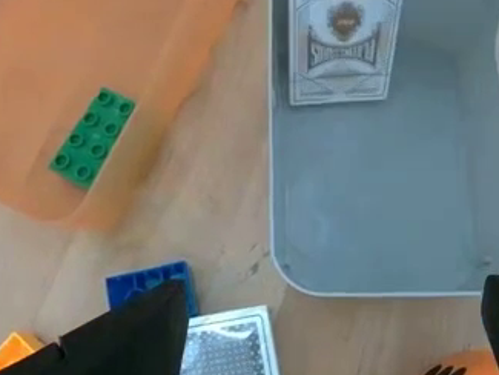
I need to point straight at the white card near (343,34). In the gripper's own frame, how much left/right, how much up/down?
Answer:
2.2 cm to the right and 5.1 cm up
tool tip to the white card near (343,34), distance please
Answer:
22.5 cm
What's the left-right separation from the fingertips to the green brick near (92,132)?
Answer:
13.5 cm to the left
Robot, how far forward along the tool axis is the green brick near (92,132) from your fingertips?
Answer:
21.5 cm
